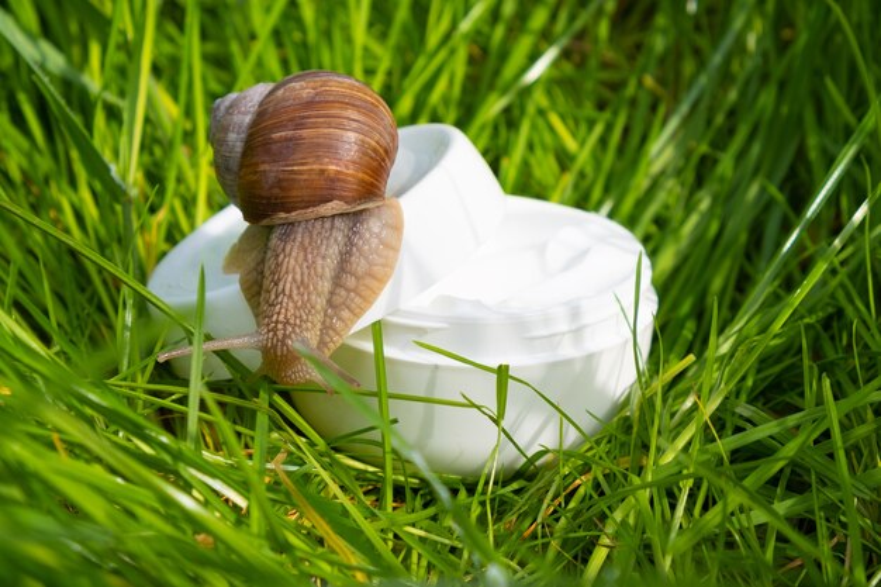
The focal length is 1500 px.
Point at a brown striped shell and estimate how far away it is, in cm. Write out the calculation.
Location: (303, 147)
Opposite edges: (216, 156), (397, 138)
Span in the image = √((397 − 216)² + (156 − 138)²) = 182 px
Real span ≈ 3.7 cm
Distance = focal length × real span ÷ span in the image = 1500 × 3.7 ÷ 182 = 30.5 cm
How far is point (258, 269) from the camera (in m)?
0.312
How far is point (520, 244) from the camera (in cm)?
33.3
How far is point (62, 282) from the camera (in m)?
0.344
